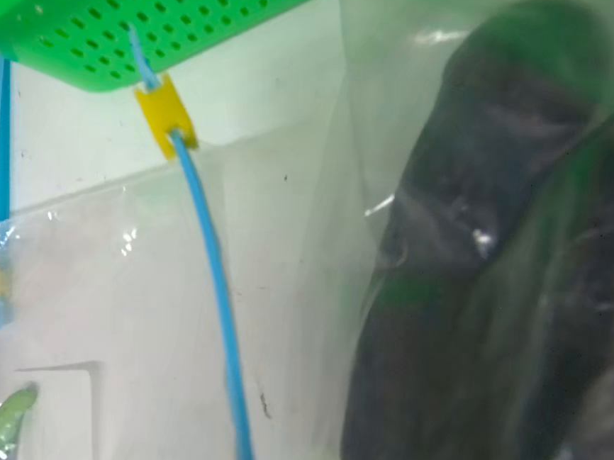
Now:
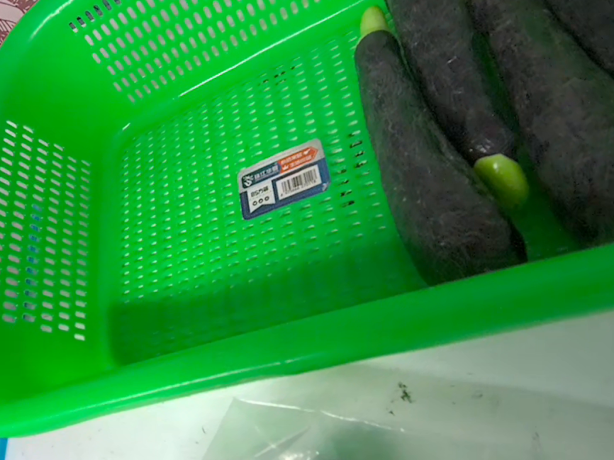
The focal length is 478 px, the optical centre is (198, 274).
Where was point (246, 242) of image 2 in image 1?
out of view
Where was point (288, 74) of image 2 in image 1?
out of view
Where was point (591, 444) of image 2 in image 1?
out of view
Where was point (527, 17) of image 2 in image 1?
out of view
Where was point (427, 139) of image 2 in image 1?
out of view
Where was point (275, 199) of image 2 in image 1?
out of view
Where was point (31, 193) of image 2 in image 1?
out of view
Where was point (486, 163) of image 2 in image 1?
out of view
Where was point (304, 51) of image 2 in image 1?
out of view
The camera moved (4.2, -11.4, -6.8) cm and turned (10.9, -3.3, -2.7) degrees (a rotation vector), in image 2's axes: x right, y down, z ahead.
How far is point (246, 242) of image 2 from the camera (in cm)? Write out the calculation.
Same point in image 1: out of view, so can't triangulate
Depth: about 28.7 cm
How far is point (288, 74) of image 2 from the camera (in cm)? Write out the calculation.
Same point in image 1: out of view, so can't triangulate
Depth: about 31.5 cm
